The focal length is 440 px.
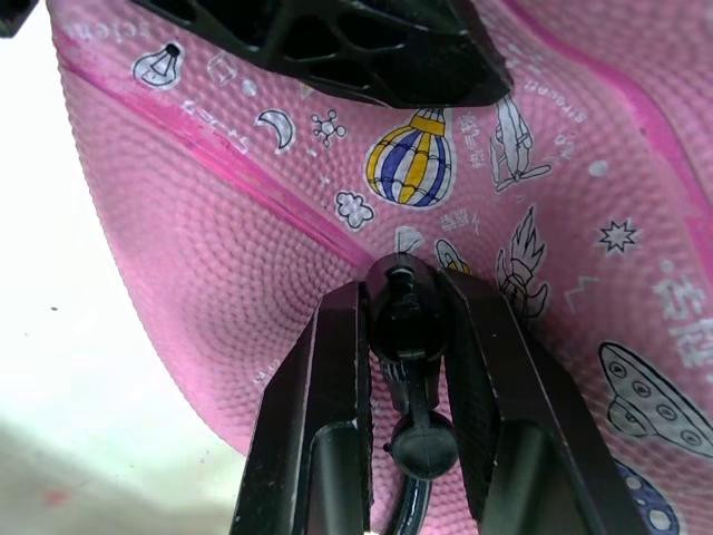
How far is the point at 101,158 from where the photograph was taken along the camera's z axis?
0.07 metres

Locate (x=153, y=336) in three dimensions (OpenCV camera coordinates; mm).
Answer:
(-43, 15, 93)

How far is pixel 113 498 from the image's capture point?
0.473 ft

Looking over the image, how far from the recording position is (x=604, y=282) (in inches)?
2.68

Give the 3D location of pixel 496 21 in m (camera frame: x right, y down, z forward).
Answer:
(0.022, -0.037, 0.067)

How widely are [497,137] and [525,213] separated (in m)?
0.01

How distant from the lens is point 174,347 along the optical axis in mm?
91

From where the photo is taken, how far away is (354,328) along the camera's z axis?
7.7 centimetres

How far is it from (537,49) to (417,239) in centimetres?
4.7

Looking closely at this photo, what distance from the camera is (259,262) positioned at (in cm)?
8.6

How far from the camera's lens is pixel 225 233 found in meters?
0.08

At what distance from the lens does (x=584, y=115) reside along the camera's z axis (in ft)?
0.22

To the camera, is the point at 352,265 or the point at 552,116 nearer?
the point at 552,116

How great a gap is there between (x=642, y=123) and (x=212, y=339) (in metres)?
0.09

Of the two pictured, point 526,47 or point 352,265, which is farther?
point 352,265

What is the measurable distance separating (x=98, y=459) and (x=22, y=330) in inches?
1.96

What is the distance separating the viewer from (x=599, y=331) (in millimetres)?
70

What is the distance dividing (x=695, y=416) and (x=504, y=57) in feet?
0.20

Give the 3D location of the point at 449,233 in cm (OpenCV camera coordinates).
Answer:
(2.1, -0.7, 10.0)

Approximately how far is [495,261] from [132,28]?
77 millimetres

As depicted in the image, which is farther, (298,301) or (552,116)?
(298,301)
